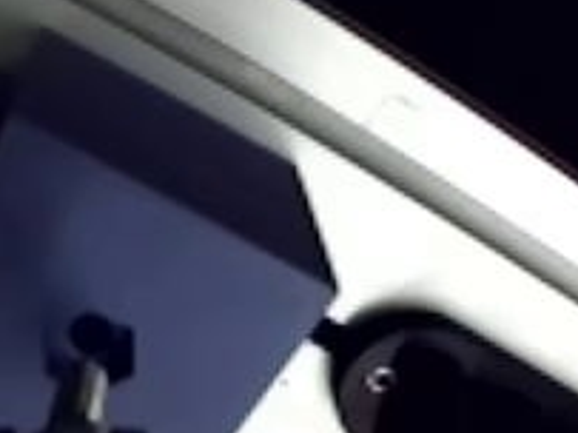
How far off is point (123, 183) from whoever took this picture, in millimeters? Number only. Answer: 206
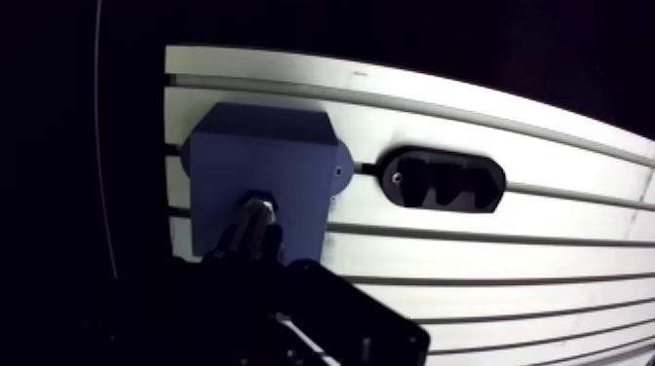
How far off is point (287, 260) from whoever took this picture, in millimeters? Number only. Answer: 210
